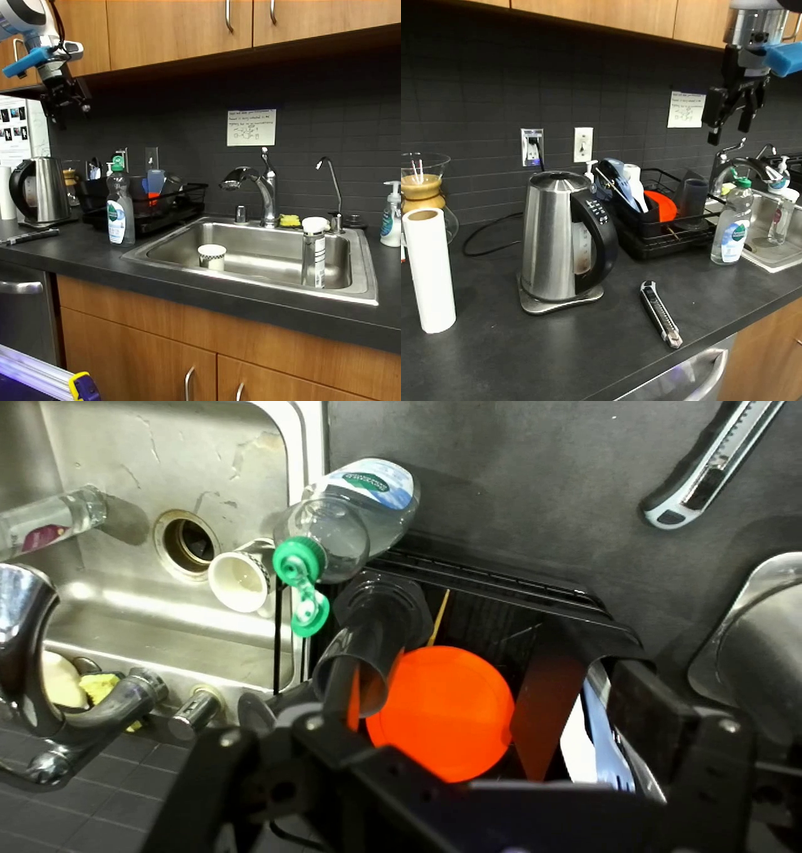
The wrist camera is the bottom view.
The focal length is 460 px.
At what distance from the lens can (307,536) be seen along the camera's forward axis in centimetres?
29.4

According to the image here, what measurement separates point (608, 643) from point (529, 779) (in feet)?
0.47

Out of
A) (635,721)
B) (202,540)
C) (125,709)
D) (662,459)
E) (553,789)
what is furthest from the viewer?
(202,540)

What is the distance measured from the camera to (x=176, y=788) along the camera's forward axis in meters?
0.09

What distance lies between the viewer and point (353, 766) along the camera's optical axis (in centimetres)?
9.1

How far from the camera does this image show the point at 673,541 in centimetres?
42.7

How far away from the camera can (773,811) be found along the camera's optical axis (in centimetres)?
11.3

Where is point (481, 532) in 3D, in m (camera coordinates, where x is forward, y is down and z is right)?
(0.464, -0.095, 0.081)

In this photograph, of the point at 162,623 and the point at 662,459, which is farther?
the point at 162,623

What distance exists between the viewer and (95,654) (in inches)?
26.76

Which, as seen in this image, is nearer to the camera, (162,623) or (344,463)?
(344,463)

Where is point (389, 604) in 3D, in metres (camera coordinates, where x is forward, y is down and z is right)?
(0.451, -0.022, -0.013)

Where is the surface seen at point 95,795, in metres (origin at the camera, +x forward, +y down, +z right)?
(0.678, 0.249, -0.451)

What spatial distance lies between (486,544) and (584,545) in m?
0.09

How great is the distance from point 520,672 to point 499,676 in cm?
4.4

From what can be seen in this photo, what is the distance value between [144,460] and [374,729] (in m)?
0.50

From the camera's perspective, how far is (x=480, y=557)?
0.48 meters

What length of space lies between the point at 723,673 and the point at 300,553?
41.9 cm

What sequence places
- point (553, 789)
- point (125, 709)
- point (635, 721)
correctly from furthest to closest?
point (125, 709) > point (635, 721) > point (553, 789)

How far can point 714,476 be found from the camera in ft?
1.25

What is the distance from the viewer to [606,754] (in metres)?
0.36

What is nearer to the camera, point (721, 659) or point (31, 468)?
point (721, 659)

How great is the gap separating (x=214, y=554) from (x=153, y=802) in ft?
1.24
